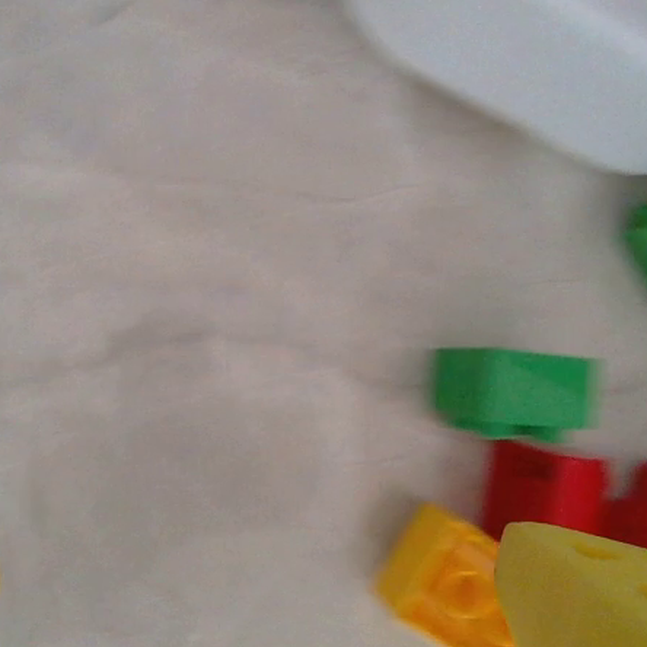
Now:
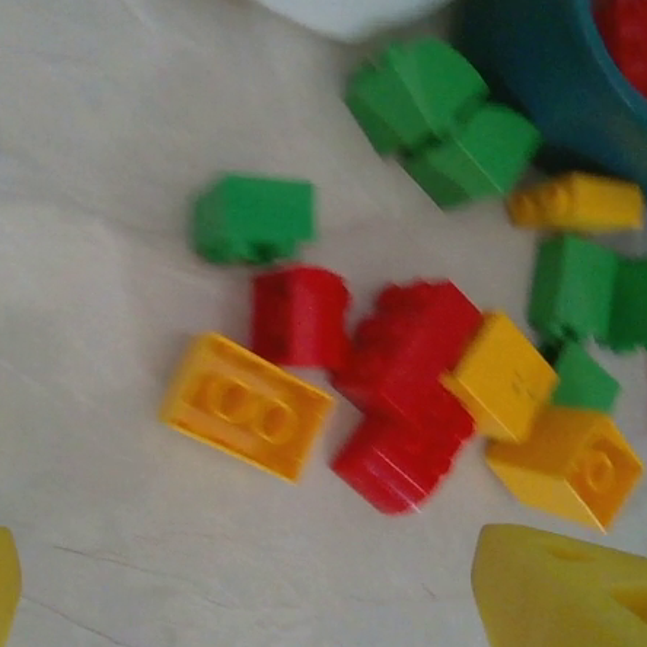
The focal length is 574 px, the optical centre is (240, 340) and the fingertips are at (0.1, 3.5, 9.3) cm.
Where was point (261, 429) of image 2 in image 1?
[497, 629]
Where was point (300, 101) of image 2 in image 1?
[565, 239]
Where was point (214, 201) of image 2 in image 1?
[473, 371]
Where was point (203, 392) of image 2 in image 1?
[437, 578]
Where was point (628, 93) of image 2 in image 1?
out of view
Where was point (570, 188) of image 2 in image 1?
out of view
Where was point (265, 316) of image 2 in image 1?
[509, 489]
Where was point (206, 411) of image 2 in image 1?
[439, 598]
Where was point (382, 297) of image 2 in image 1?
out of view
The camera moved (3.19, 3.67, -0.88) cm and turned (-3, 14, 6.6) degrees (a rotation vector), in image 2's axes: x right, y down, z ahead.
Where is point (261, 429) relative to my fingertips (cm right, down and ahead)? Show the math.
Same point in image 1: (497, 629)
Lens distortion: small
Without the rotation = (497, 629) rotated by (3, -14, -6.6) degrees = (365, 551)
Shift in y = 551 - 429 = 122 px
Pixels from centre = 551 - 340 = 211 px
Depth = (focal length × move down - pixels from centre × move ahead) / shift = (574 × 3.67 - 211 × (-0.88)) / 122 = (2106.58 - (-185.68)) / 122 = 2292.26 / 122 = 18.8 cm
Right of the camera = (x - centre x) × depth / focal length = (261 - 240) × 18.8 / 574 = 0.7 cm
Down from the camera = (y - centre y) × depth / focal length = (429 - 340) × 18.8 / 574 = 2.9 cm
From the fingertips = (right, down, depth) - fingertips = (0.7, 2.9, 18.8) - (0.1, 3.5, 9.3) = (0.6, -0.6, 9.5) cm
Between the fingers? no
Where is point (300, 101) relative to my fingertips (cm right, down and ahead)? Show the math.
Same point in image 1: (565, 239)
Lens distortion: small
Without the rotation = (565, 239) rotated by (3, -14, -6.6) degrees = (388, 193)
Shift in y = 193 - 101 = 92 px
Pixels from centre = 193 - 340 = -147 px
Depth = (focal length × move down - pixels from centre × move ahead) / shift = (574 × 3.67 - (-147) × (-0.88)) / 92 = (2106.58 - 129.36) / 92 = 1977.22 / 92 = 21.5 cm
Right of the camera = (x - centre x) × depth / focal length = (300 - 240) × 21.5 / 574 = 2.2 cm
Down from the camera = (y - centre y) × depth / focal length = (101 - 340) × 21.5 / 574 = -9.0 cm
From the fingertips = (right, down, depth) - fingertips = (2.2, -9.0, 21.5) - (0.1, 3.5, 9.3) = (2.1, -12.5, 12.2) cm
Between the fingers? no
